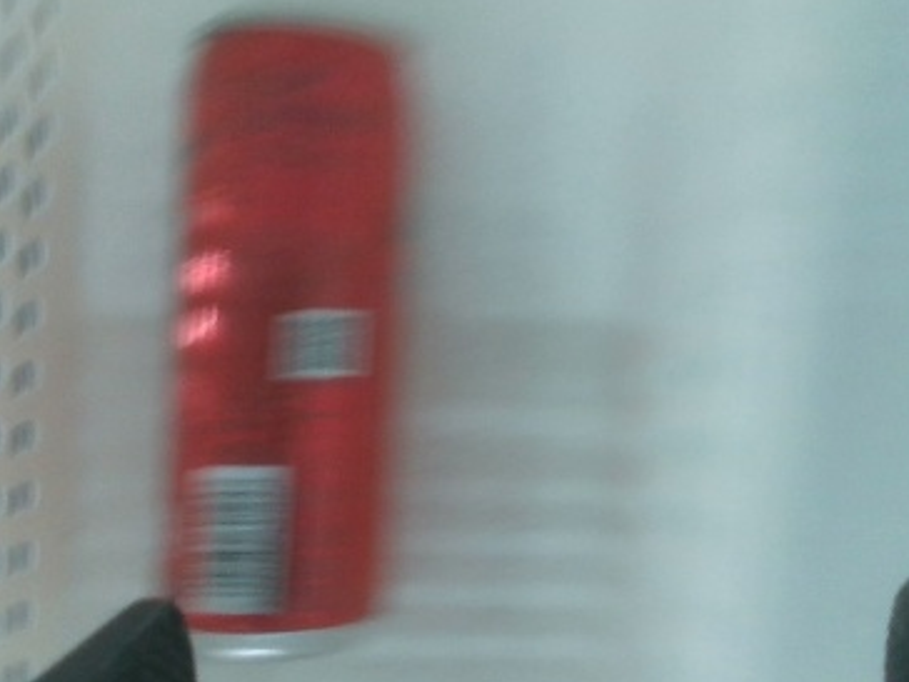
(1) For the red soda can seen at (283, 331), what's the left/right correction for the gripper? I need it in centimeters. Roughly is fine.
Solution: Left 5 centimeters
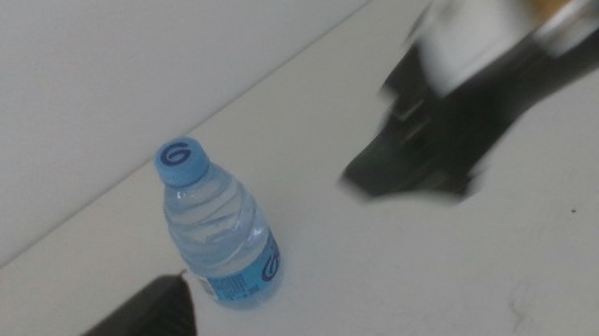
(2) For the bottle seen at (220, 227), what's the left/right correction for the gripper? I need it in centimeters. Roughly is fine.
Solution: Left 11 centimeters
